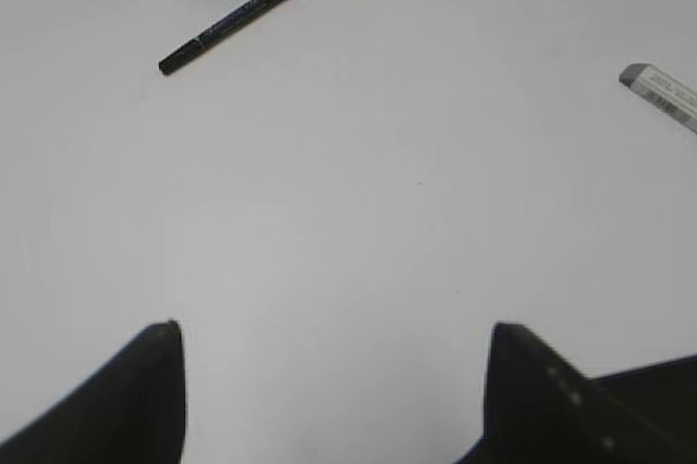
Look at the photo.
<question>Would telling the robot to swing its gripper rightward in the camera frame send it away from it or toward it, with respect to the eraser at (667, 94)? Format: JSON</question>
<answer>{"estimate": "toward it"}</answer>
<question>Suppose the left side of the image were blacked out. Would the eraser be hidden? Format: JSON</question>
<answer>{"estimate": "no"}</answer>
